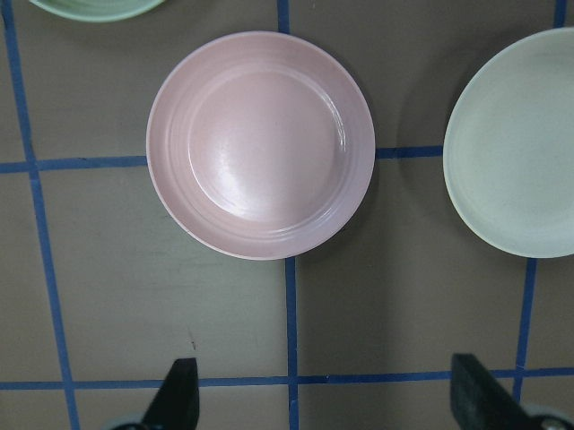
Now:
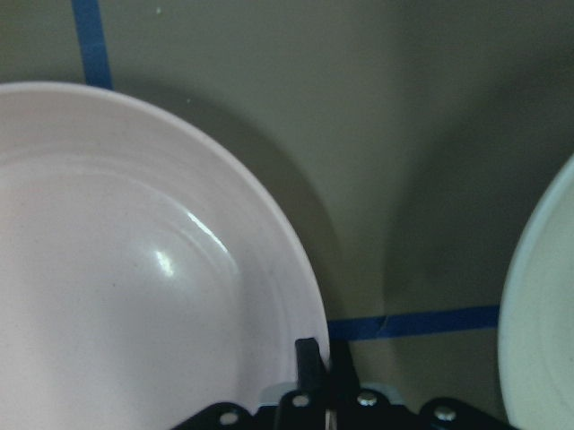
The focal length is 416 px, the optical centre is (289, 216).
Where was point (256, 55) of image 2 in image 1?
[352, 24]
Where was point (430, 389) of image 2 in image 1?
[413, 184]
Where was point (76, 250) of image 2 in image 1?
[264, 107]
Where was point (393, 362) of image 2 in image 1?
[398, 170]
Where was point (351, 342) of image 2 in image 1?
[380, 159]
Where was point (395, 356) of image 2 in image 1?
[399, 167]
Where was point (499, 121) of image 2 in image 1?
[452, 61]
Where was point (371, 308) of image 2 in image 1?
[391, 143]
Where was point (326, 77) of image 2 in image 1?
[381, 36]
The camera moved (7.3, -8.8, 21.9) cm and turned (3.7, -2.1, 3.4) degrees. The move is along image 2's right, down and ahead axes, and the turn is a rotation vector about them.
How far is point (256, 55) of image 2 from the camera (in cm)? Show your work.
Same point in image 1: (352, 24)
Lens distortion: small
With the camera's turn undone = (352, 24) rotated by (-3.7, 2.1, -3.4) degrees = (355, 51)
Shift in x = 355 − 256 = 99 px
Pixels from centre = 355 − 289 = 66 px
Depth = (focal length × move right − pixels from centre × move ahead) / shift = (416 × 7.3 − 66 × 21.9) / 99 = (3036.8 − 1445.4) / 99 = 1591.4 / 99 = 16.1 cm
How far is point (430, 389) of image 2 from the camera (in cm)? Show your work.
Same point in image 1: (413, 184)
Lens distortion: small
With the camera's turn undone = (413, 184) rotated by (-3.7, 2.1, -3.4) degrees = (428, 203)
Shift in y = 203 − 389 = -186 px
Pixels from centre = 203 − 216 = -13 px
Depth = (focal length × move down − pixels from centre × move ahead) / shift = (416 × (-8.8) − (-13) × 21.9) / (-186) = (-3660.8 − (-284.7)) / (-186) = -3376.1 / (-186) = 18.2 cm
